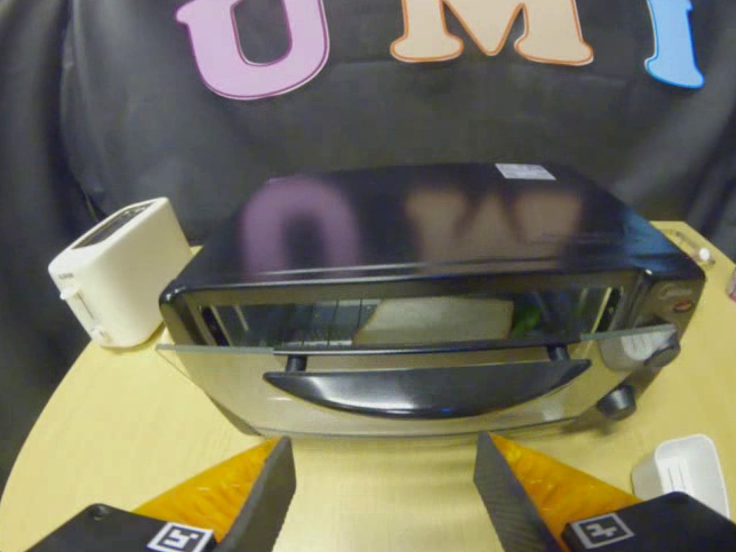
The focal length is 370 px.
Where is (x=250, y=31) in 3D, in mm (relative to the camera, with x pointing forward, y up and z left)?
(488, 489, 207)

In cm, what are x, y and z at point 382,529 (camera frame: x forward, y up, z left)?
(21.6, -21.5, -0.8)

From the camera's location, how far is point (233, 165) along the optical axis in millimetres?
652

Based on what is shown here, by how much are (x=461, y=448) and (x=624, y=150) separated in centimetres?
66.3

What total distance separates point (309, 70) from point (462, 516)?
0.70 metres

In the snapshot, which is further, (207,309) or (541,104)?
(541,104)

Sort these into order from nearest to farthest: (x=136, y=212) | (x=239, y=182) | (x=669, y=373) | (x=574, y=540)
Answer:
(x=574, y=540)
(x=669, y=373)
(x=136, y=212)
(x=239, y=182)

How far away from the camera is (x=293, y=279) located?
0.19m

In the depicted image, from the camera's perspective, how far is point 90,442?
289 millimetres

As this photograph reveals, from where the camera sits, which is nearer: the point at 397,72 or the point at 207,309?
the point at 207,309

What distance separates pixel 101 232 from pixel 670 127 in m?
1.01

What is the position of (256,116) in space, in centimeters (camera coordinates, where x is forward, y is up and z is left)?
(59.3, 33.0, 20.0)

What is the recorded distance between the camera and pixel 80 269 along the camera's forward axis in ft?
1.15

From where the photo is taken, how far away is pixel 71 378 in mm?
383

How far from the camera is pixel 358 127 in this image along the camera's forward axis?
1.962 ft

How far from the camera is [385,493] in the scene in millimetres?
247

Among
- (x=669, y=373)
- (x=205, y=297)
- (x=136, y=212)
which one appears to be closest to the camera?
(x=205, y=297)

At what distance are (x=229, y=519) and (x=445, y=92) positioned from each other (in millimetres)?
654

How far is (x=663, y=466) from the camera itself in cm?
19.8

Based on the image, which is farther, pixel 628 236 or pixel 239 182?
pixel 239 182

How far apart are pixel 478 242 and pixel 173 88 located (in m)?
0.68

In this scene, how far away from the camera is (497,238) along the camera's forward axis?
0.21m

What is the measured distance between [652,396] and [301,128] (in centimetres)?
67.8
